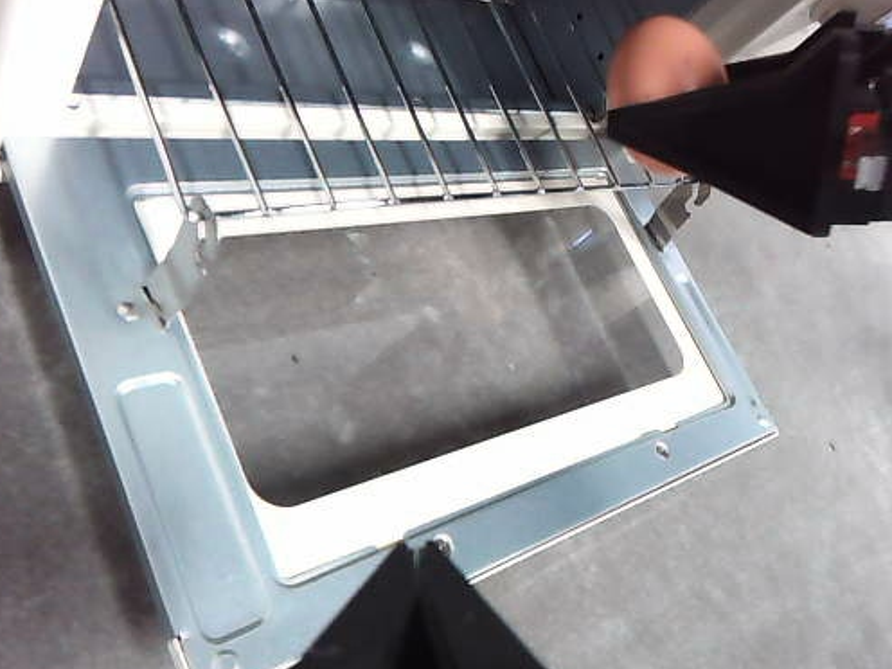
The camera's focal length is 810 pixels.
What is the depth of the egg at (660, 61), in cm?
33.7
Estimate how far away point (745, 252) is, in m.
0.53
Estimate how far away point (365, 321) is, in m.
0.33
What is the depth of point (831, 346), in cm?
54.2
